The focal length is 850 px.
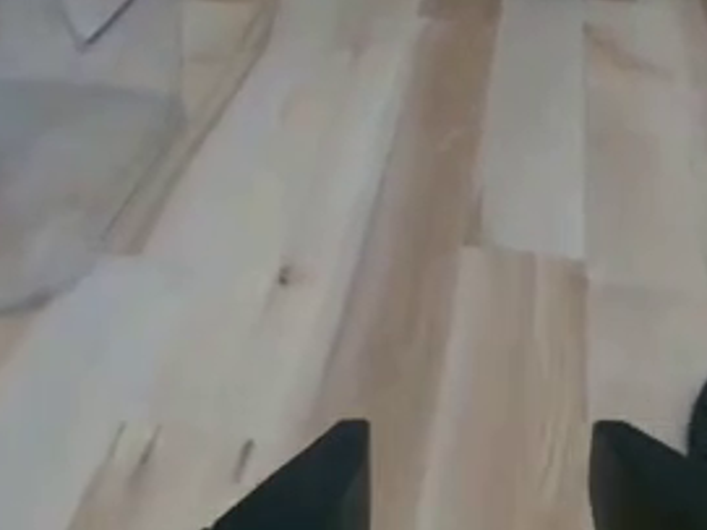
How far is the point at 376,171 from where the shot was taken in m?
0.351

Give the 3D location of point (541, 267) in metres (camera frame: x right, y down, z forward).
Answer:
(0.068, 0.001, 0.302)

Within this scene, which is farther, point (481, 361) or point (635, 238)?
point (635, 238)

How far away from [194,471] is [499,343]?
0.104 meters

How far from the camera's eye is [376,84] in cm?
41.0

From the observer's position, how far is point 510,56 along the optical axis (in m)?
0.433

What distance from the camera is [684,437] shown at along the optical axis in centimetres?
24.1

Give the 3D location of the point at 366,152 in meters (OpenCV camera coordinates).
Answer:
(0.006, -0.047, 0.362)

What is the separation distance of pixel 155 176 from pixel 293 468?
10.90 inches

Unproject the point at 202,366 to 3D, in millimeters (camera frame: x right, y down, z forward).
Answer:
(-47, 32, 267)

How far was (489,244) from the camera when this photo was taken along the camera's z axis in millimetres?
313

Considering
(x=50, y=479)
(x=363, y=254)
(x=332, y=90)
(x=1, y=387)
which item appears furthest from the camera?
(x=332, y=90)

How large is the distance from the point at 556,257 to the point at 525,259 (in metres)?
0.012

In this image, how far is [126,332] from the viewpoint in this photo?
0.279 m

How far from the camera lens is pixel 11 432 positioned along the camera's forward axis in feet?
0.812

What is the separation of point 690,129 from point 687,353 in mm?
148

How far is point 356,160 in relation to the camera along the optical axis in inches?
14.11

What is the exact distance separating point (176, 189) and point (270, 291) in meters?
0.073

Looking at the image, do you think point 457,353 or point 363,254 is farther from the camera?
point 363,254

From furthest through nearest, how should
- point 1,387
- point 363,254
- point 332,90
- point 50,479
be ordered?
1. point 332,90
2. point 363,254
3. point 1,387
4. point 50,479

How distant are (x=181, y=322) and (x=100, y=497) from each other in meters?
0.069

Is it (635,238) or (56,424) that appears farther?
(635,238)

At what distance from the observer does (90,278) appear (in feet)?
0.985
